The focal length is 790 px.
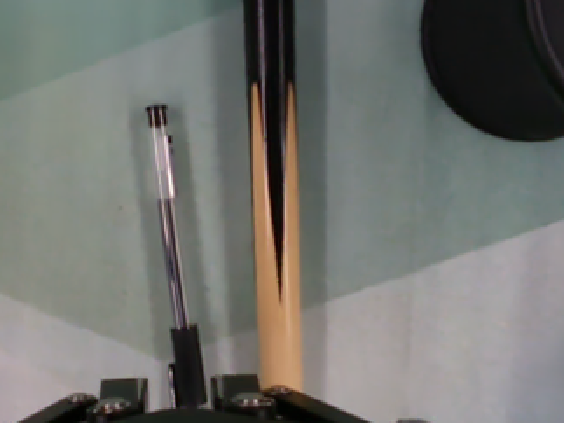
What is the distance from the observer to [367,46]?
30.0cm

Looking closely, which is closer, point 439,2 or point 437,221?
point 439,2

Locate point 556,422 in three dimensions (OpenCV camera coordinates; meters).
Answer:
(0.105, 0.081, 0.325)

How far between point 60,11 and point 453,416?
21.5cm

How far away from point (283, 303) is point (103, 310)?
0.068 m

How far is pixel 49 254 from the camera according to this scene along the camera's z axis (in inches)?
11.47

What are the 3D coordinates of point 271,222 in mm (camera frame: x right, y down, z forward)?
(-4, 4, 288)

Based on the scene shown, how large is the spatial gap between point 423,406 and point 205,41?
0.536 ft

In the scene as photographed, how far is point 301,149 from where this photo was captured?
0.300m

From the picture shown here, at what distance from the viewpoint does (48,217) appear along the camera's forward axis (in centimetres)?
29.0

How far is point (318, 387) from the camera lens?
1.020ft

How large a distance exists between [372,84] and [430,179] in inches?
1.65

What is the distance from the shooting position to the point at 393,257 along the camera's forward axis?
30.9cm

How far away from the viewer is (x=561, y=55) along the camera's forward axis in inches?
12.12

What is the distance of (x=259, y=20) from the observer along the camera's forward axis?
0.280 m

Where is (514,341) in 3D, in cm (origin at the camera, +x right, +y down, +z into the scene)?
(8.8, 5.0, 31.9)

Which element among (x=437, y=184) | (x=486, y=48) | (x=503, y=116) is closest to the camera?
(x=486, y=48)

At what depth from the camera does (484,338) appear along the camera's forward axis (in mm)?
317

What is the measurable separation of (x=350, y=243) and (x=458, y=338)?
0.183 ft

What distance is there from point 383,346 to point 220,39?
133 mm

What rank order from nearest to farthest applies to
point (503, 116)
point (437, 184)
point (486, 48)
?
point (486, 48)
point (503, 116)
point (437, 184)

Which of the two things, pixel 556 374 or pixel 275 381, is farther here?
pixel 556 374
